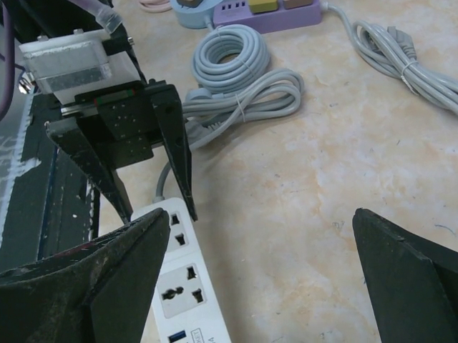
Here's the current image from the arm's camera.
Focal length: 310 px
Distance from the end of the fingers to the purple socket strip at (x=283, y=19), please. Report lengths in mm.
391 mm

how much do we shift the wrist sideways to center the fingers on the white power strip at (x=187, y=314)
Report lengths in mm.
left by 60 mm

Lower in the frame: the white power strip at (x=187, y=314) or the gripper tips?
the white power strip at (x=187, y=314)

